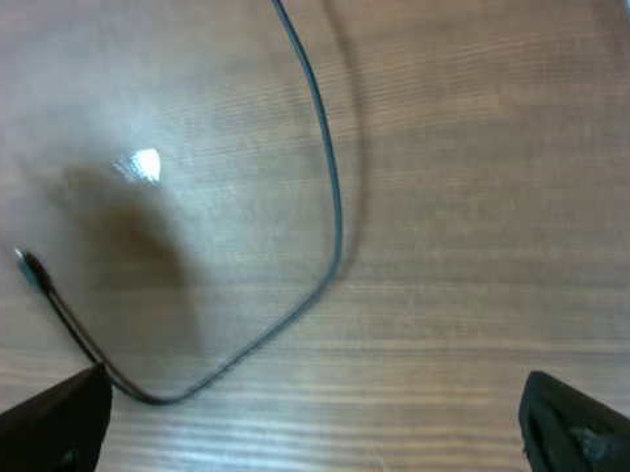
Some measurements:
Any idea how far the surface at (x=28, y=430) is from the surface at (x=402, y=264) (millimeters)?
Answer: Roughly 194 millimeters.
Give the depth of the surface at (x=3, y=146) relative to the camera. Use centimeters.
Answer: The camera is 32.9 centimeters from the surface at (x=3, y=146).
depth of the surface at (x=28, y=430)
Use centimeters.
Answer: Around 6.8 centimeters.
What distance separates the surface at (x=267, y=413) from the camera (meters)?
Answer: I'd say 0.267 meters.
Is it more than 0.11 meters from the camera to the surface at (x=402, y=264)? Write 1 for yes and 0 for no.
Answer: 1
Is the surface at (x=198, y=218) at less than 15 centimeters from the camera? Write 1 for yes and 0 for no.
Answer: 0
